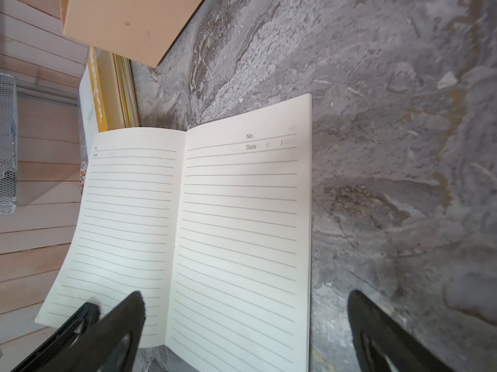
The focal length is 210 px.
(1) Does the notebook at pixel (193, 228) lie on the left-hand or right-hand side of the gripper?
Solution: left
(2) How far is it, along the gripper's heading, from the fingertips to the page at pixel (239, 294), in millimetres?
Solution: 56
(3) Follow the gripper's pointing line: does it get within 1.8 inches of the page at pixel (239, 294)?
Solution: no
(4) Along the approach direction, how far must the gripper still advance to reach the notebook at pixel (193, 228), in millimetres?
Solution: 113
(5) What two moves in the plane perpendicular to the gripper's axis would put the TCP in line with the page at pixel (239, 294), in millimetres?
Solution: left: 8 / down: 66
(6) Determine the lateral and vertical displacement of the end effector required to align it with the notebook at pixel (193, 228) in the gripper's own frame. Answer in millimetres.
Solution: left: 58 / down: 47
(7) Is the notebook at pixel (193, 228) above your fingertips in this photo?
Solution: yes
